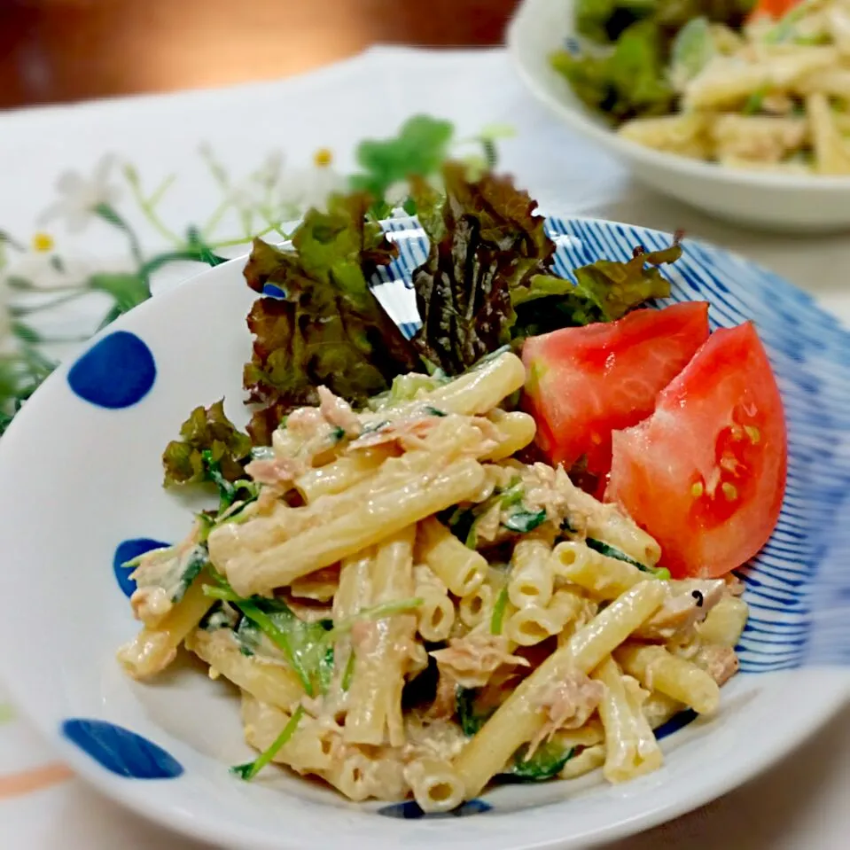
How wide should I open the fingers to get around the tomato wedge seen at x=707, y=459, in cm? Reply in plain English.
Answer:
3.4 cm, roughly.
Find the distance between the tomato wedge seen at x=707, y=459 and the penne pasta seen at x=356, y=528. [cm] Reply in plain English.
Answer:
It comes to 7.1 cm.
How long do you think the penne pasta seen at x=356, y=528 is, in cm? Reply in plain English.
Answer:
That's around 4.9 cm.
Please tell me the depth of the penne pasta seen at x=356, y=528 as seen from the camera. [cm] Reply in plain English.
Answer:
That's 24.9 cm.
